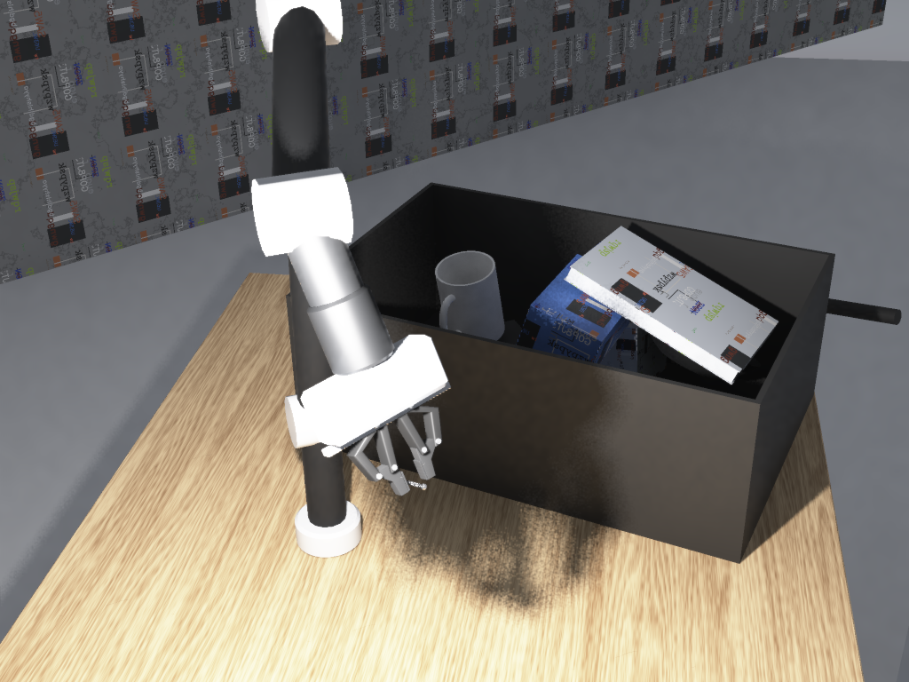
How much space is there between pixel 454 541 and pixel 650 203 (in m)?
3.18

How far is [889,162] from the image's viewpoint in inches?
188.08

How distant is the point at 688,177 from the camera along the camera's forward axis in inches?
184.28

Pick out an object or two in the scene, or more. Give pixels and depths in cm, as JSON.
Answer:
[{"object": "mug", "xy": [470, 299], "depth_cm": 163.0}]

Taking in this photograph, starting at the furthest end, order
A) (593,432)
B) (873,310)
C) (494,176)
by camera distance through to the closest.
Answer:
(494,176) → (873,310) → (593,432)

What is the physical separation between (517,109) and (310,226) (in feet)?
14.03

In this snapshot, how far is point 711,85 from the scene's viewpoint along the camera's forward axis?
18.402 feet

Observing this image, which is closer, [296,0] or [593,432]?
[296,0]

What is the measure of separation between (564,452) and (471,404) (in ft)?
0.41

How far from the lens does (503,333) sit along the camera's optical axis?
1719mm

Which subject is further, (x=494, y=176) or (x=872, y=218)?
(x=494, y=176)

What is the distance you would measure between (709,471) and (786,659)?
0.22 m

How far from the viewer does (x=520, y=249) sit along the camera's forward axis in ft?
5.99

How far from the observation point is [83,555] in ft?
4.76

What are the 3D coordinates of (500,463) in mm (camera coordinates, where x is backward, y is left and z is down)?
(-1510, -56, 150)

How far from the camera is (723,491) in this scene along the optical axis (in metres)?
1.38

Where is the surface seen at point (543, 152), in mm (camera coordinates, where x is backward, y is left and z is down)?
(-4929, -359, -759)

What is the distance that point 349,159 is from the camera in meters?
4.66
